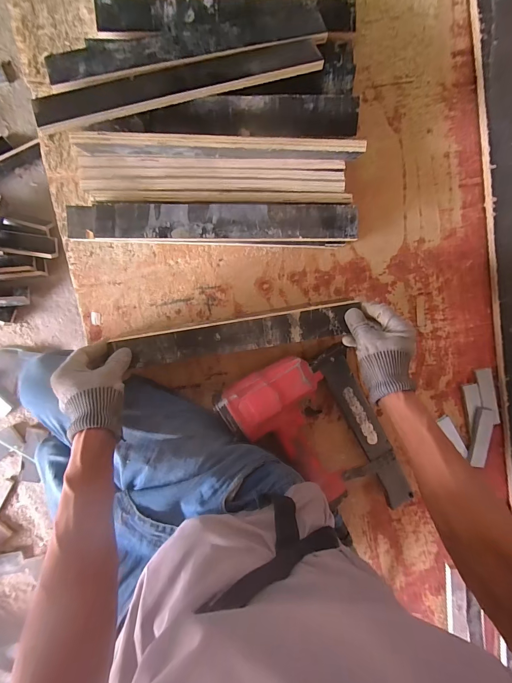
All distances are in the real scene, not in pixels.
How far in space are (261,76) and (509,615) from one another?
67.1cm

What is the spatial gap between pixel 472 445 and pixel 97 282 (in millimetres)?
710

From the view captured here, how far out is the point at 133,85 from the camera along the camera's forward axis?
0.409 m

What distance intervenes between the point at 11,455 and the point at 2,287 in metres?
0.636

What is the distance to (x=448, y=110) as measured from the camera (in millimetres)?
513

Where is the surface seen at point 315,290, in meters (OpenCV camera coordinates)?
(0.100, -0.085, 0.533)

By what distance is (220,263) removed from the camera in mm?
520

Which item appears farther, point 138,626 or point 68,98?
point 68,98

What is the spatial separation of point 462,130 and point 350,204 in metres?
0.249

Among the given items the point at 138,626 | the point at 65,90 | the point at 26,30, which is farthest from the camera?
the point at 26,30

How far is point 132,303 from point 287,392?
29.0 cm

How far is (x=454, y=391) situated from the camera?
0.573m

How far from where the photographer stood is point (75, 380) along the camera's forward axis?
1.301ft

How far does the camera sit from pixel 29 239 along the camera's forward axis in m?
1.156

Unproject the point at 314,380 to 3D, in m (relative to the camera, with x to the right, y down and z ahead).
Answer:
(0.092, 0.061, 0.497)

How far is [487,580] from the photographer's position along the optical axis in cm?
32.3

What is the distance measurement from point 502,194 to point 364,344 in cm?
35.8

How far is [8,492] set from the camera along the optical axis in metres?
1.248

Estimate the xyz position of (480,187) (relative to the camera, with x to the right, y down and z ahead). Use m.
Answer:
(0.371, -0.255, 0.527)

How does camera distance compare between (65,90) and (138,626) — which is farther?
(65,90)

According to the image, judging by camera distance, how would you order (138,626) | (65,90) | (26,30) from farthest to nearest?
1. (26,30)
2. (65,90)
3. (138,626)

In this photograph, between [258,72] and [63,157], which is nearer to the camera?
[258,72]

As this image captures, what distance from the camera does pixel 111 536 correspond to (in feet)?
1.179
